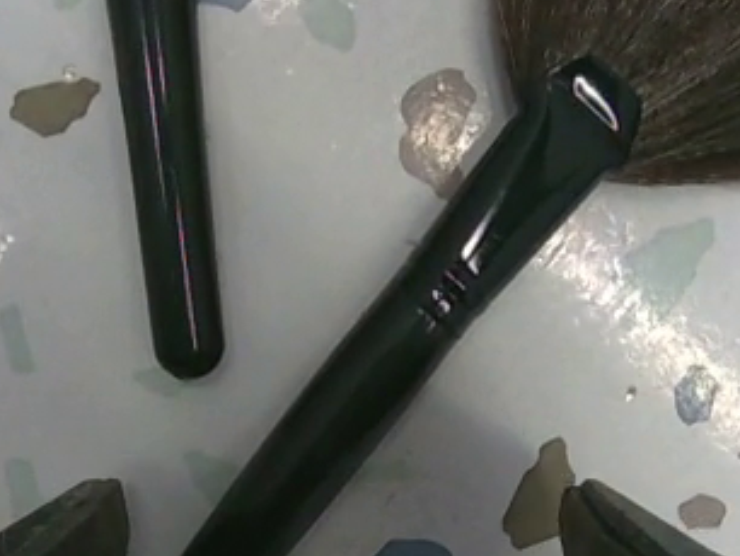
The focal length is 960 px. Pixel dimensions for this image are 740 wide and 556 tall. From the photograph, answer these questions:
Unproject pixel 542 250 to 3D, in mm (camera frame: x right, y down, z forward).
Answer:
(28, -4, 155)

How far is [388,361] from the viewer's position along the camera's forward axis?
5.61 inches

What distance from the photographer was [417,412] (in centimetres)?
15.5

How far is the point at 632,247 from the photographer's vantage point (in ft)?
0.513

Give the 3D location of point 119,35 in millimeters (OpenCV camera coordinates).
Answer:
(-35, -34, 137)

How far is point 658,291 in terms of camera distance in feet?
0.516

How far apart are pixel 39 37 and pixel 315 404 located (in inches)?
2.70

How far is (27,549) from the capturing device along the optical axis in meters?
0.107

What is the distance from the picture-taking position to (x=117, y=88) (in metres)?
0.147

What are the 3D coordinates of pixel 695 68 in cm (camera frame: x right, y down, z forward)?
(4.8, -3.0, 14.6)

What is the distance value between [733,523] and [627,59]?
0.080 metres

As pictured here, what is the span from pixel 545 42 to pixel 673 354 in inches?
2.16

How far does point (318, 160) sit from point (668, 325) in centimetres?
6.3

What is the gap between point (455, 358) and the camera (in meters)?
0.155

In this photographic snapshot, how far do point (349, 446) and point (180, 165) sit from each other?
0.160ft

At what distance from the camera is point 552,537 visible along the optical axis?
15.9 cm

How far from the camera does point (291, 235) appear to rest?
15.1cm
